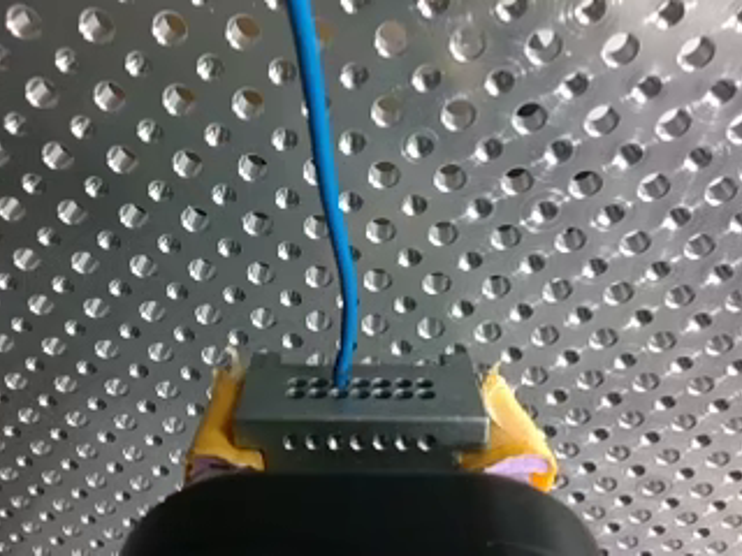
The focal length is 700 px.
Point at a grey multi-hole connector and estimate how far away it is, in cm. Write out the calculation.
Pixel: (406, 415)
Edges: (235, 412), (485, 412)
Size in pixels = 485 - 235 = 250 px
Actual size ≈ 4.1 cm
Depth = focal length × actual size / size in pixels = 700 × 4.1 / 250 = 11.5 cm
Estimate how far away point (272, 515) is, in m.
0.075
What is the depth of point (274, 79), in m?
0.196
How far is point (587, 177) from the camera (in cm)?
21.1
